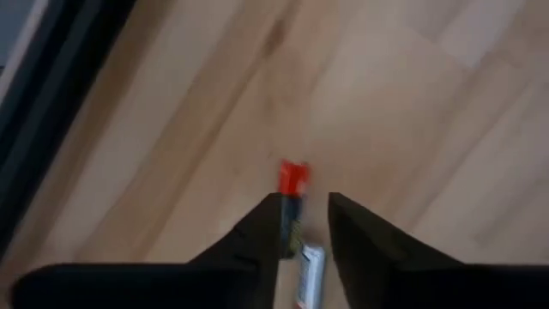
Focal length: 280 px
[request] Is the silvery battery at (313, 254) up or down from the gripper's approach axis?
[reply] down
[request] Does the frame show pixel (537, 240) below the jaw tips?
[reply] yes
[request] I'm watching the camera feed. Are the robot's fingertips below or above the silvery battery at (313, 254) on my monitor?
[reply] above
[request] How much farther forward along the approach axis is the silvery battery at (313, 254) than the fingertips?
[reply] 1.9 cm
